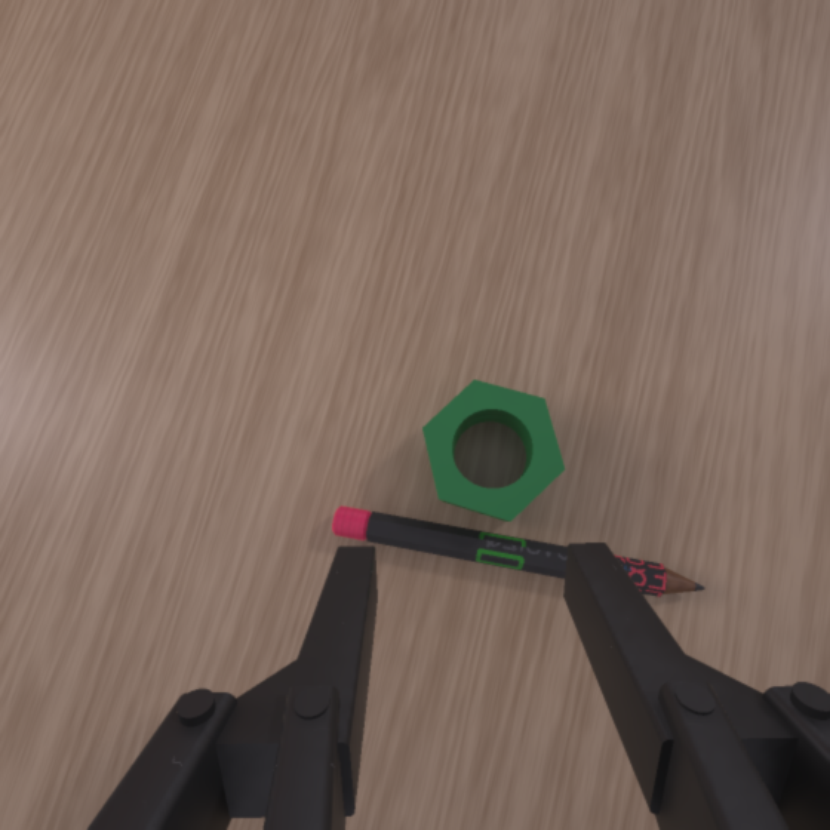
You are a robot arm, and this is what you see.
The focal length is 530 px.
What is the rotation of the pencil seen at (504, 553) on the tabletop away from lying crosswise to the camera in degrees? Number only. 10
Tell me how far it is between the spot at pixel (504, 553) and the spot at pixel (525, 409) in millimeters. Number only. 45
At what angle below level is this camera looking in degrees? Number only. 77
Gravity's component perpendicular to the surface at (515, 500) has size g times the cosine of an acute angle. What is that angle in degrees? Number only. 0
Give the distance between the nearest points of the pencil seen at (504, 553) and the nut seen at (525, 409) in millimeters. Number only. 4
